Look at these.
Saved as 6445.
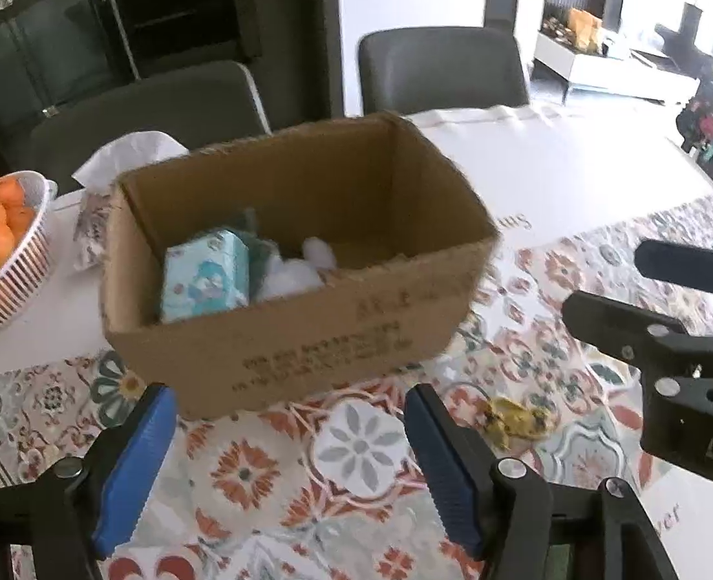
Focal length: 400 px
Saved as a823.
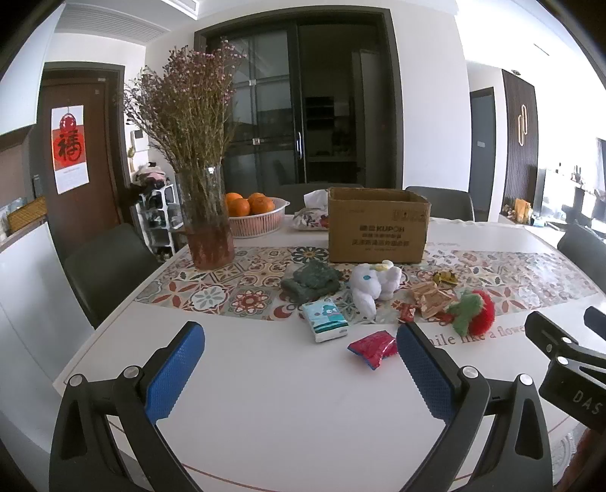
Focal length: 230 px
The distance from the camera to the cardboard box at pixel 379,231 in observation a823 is 19 inches.
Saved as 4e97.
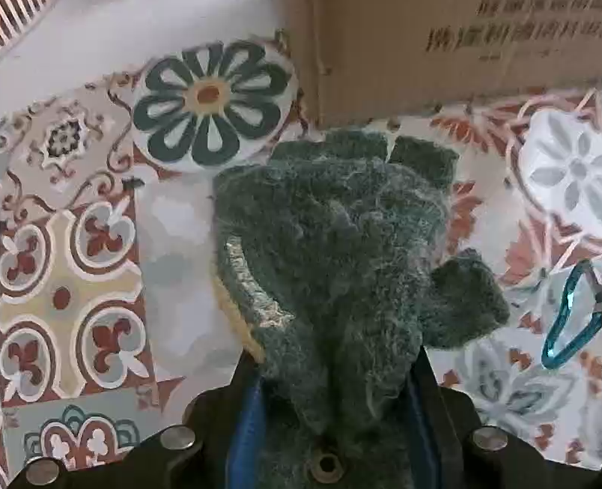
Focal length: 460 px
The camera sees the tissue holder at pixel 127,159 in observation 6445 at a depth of 14 inches.
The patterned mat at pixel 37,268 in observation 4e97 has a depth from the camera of 8 inches.
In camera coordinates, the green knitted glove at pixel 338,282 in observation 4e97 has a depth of 4 inches.
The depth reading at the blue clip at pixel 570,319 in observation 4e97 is 7 inches.
